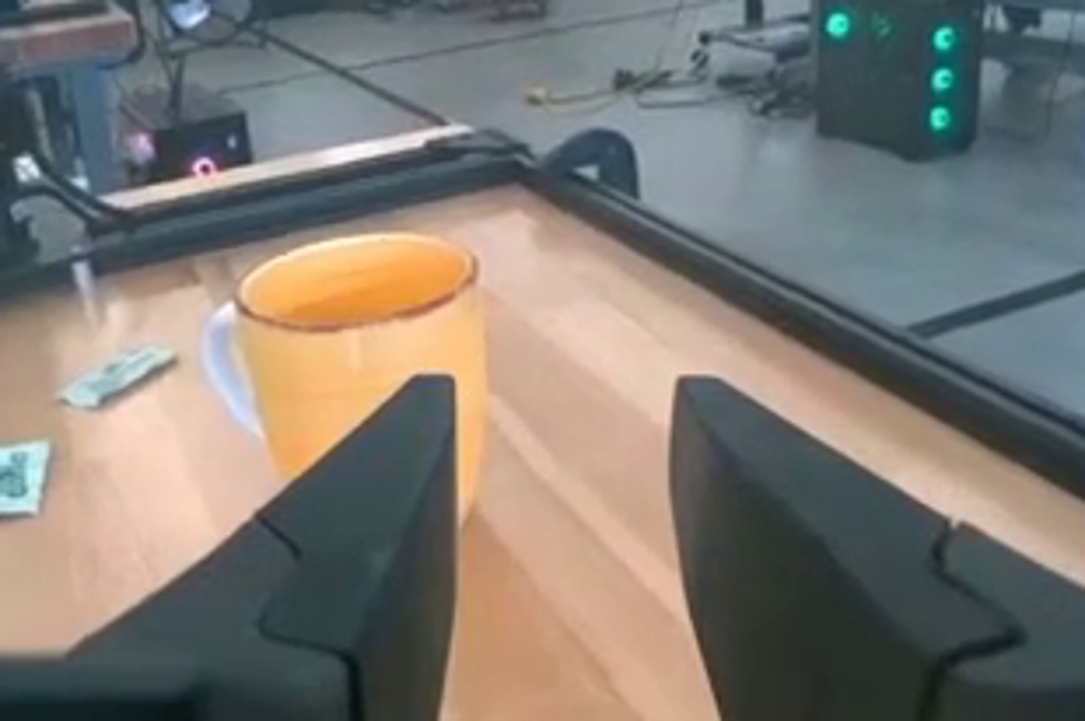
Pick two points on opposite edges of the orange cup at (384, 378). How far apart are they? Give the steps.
Actual size: about 8.9 cm
Edge pixels: (236, 378), (484, 378)
Apparent size = 484 - 236 = 248 px
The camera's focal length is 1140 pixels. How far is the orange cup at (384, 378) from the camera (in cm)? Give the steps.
Depth = focal length * actual size / apparent size = 1140 * 8.9 / 248 = 40.9 cm
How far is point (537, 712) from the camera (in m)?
0.335
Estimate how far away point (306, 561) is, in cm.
7.0
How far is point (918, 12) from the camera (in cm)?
339.5
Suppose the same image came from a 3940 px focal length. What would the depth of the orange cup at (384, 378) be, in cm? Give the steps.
Depth = focal length * actual size / apparent size = 3940 * 8.9 / 248 = 141.4 cm
